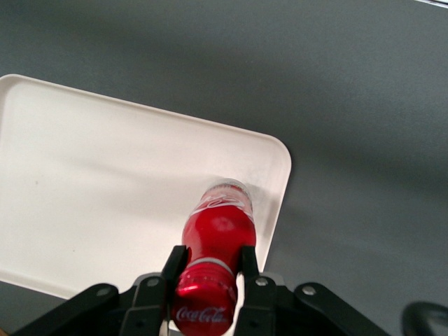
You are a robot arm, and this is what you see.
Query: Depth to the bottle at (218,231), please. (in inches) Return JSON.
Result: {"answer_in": 5.9}
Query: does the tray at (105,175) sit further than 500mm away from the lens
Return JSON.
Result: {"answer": false}
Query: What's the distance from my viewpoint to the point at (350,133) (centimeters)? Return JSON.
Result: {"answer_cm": 31.2}
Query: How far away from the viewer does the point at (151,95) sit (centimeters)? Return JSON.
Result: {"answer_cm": 32.0}
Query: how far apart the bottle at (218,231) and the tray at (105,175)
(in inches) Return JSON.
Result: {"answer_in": 9.4}
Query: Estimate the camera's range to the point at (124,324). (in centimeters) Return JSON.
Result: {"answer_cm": 7.8}
